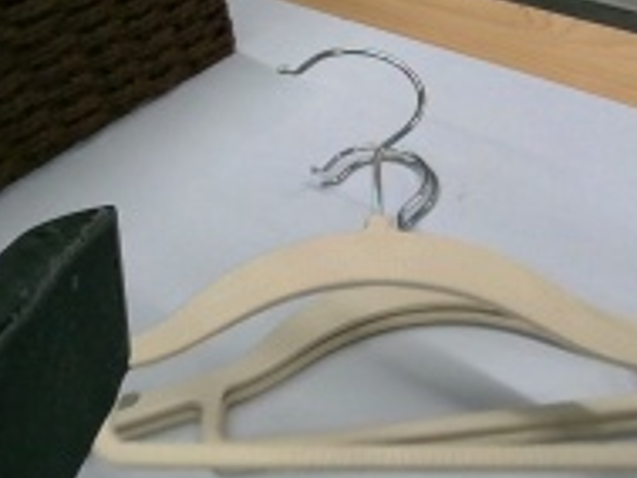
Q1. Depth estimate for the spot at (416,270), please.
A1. 0.212 meters

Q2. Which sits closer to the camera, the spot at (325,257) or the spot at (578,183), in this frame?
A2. the spot at (325,257)

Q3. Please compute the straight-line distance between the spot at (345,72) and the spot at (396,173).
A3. 0.095 meters

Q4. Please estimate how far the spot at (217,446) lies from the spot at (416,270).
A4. 0.092 meters

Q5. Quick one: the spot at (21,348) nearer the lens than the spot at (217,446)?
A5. yes

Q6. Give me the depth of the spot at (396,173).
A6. 0.336 meters

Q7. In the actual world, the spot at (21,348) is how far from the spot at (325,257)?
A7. 0.146 meters

